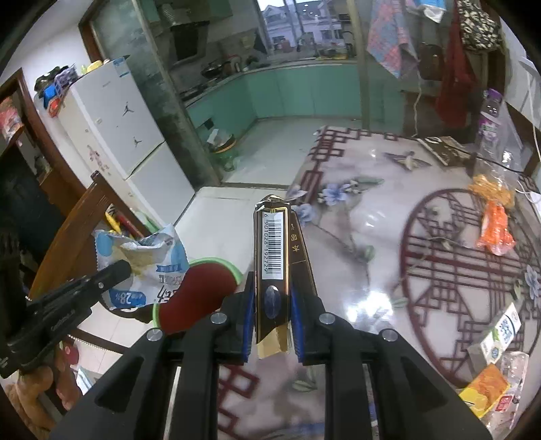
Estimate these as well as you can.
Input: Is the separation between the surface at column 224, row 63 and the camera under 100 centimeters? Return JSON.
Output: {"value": false}
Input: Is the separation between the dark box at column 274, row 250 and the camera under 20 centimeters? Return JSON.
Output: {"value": true}
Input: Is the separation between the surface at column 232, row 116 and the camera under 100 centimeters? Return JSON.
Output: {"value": false}
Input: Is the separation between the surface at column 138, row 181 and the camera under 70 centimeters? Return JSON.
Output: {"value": false}
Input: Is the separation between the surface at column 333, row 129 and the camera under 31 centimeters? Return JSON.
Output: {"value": false}
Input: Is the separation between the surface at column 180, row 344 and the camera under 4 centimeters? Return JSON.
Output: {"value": false}
